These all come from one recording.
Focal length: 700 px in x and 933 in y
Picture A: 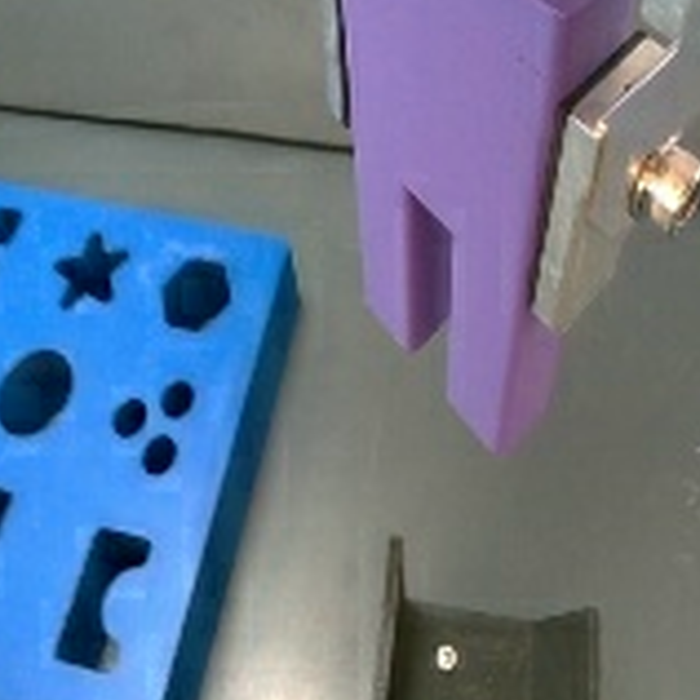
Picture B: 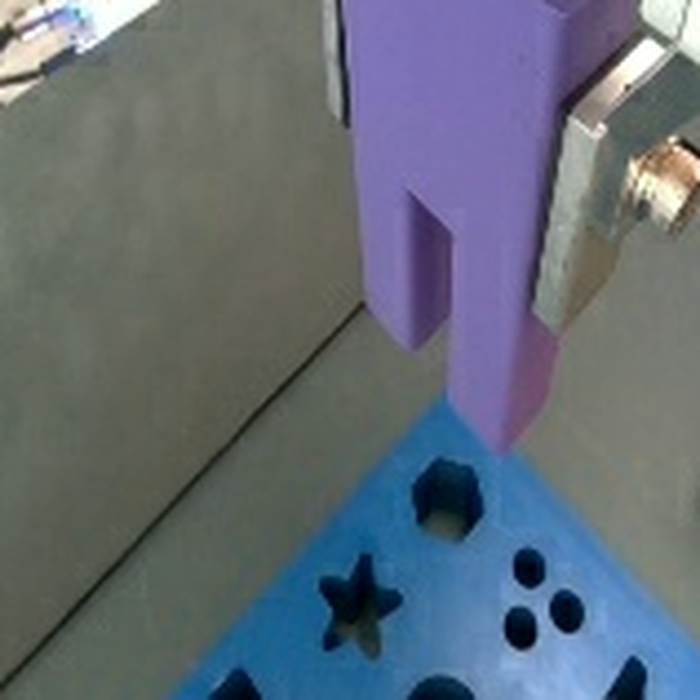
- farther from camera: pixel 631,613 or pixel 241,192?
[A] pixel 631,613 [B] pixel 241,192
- B
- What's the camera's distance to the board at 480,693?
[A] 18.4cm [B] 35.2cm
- B
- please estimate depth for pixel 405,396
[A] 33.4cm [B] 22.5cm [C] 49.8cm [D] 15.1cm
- C
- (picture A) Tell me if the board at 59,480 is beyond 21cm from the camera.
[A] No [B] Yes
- B
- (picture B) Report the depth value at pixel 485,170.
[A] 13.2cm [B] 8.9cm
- A
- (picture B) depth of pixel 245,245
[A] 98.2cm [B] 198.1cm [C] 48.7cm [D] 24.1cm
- C
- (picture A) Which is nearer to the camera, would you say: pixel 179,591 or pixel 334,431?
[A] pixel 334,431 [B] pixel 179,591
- B
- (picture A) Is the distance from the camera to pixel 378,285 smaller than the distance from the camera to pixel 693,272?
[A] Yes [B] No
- A
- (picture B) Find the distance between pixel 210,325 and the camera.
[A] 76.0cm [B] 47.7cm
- B
